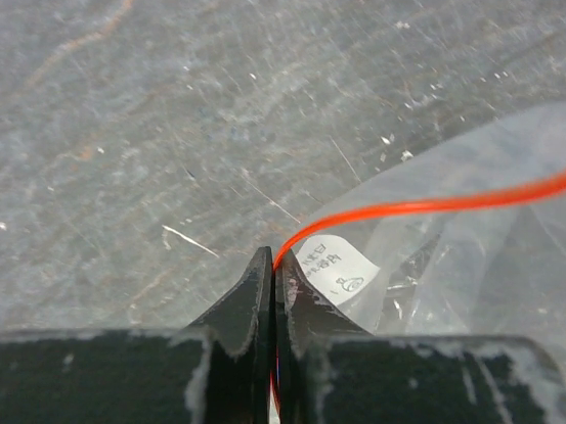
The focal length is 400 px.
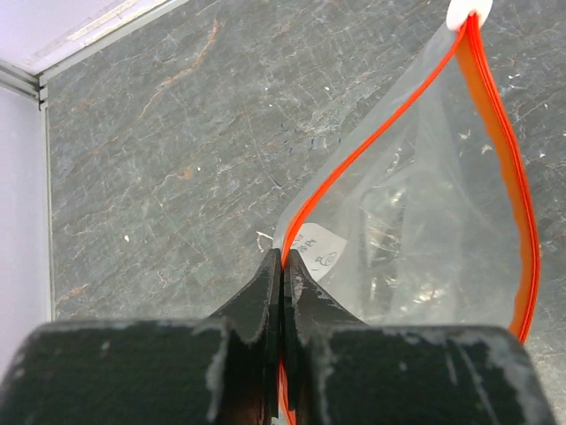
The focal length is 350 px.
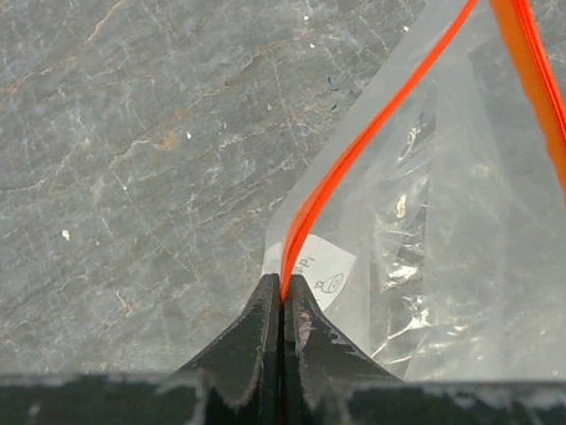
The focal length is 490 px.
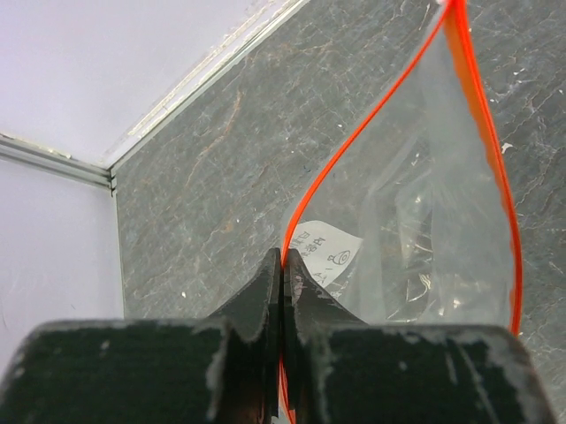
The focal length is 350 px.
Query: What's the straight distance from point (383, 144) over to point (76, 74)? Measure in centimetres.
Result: 51.3 centimetres
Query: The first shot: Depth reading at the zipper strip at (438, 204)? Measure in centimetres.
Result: 36.8 centimetres
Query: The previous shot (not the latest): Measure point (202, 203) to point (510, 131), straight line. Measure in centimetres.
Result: 23.9 centimetres
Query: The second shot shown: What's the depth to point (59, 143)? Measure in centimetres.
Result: 56.0 centimetres
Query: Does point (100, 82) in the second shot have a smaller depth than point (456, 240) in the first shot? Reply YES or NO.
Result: NO
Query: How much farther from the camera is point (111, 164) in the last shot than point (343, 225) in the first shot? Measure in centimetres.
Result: 37.4 centimetres
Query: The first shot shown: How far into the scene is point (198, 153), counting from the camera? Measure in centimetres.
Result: 42.3 centimetres
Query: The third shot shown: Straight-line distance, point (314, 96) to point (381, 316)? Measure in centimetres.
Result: 17.3 centimetres
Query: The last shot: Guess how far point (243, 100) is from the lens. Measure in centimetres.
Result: 54.2 centimetres
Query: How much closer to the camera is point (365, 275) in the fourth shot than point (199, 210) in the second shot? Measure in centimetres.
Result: 7.6 centimetres
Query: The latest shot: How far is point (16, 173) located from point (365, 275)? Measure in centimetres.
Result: 65.3 centimetres
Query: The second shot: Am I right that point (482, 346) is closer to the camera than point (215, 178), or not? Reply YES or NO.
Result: YES
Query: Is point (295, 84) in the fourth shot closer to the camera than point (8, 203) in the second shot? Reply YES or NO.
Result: YES
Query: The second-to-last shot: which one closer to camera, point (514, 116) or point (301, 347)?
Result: Point (301, 347)
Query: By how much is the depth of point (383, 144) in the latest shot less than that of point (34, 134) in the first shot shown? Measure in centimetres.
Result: 8.4 centimetres
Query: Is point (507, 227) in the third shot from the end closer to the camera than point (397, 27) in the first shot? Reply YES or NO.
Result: YES
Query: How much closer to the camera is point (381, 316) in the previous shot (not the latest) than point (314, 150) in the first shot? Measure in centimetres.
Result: 5.6 centimetres
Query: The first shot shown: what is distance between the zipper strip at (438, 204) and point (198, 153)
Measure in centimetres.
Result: 24.5 centimetres
